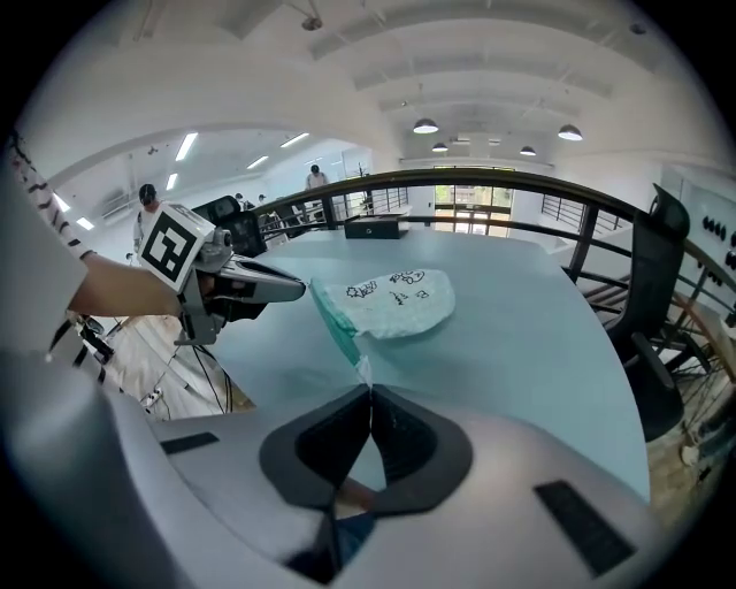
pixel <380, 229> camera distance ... 66 centimetres
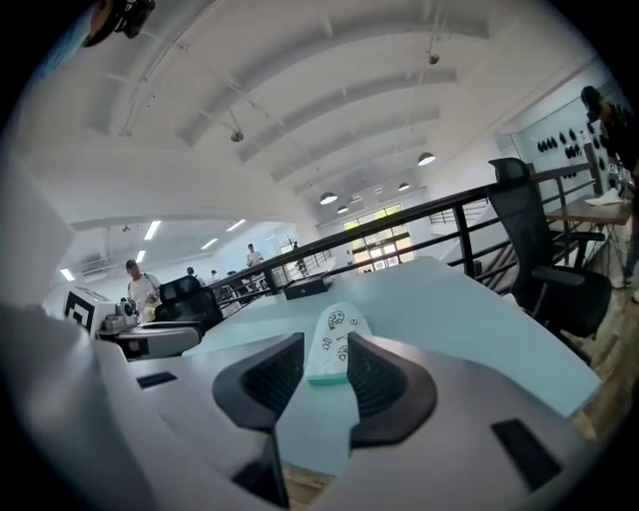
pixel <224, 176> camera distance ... 303 centimetres
